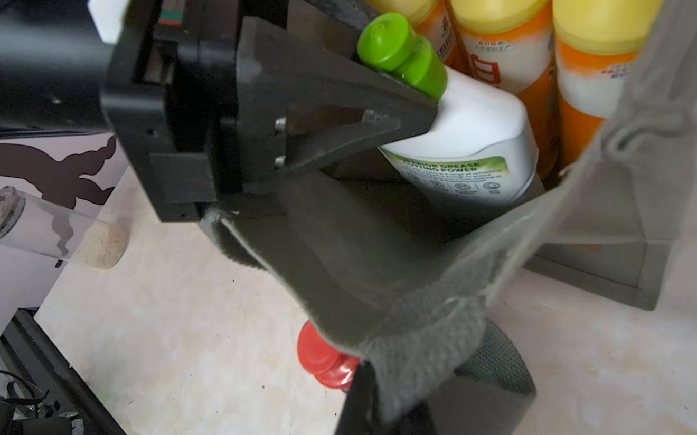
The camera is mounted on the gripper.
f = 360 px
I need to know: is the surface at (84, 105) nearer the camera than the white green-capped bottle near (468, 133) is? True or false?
True.
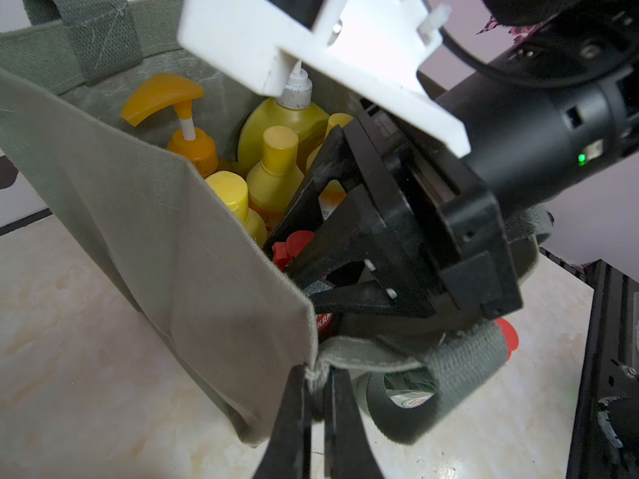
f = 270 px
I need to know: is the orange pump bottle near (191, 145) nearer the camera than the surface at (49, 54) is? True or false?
False.
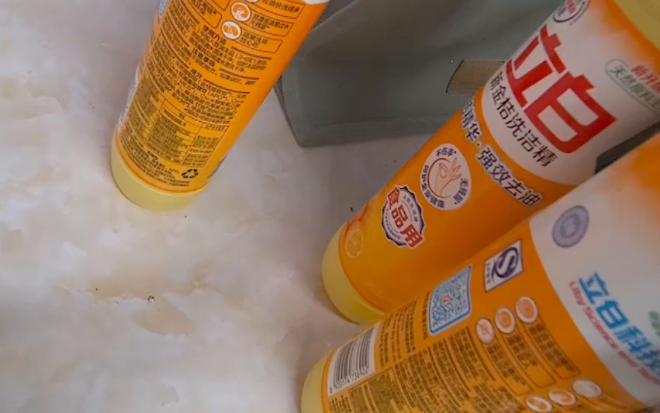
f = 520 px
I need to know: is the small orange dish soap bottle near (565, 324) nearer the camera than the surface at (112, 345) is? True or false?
True.
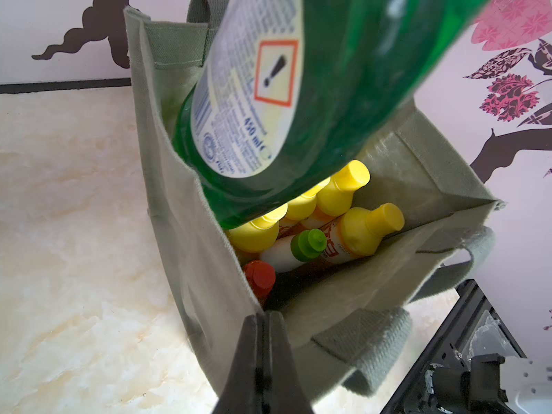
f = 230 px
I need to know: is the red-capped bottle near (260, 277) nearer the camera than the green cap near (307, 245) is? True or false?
True.
